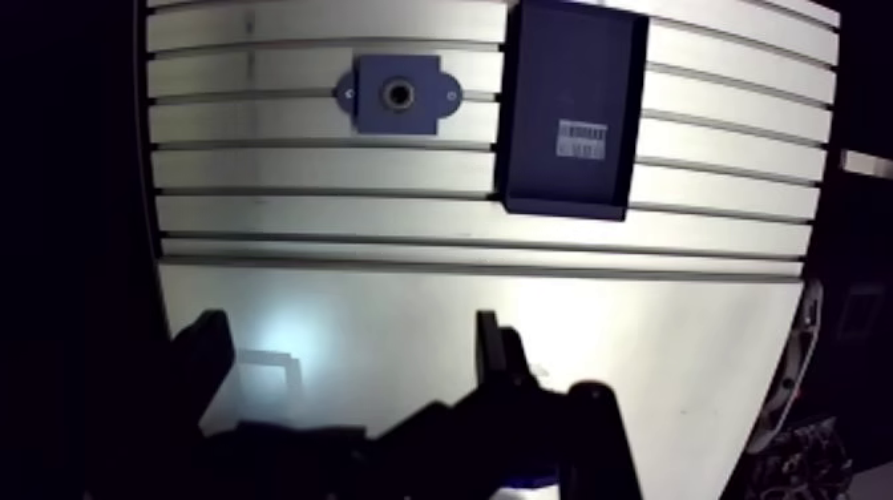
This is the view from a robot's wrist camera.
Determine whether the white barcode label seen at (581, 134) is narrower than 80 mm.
Yep
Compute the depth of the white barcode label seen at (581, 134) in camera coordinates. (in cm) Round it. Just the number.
48
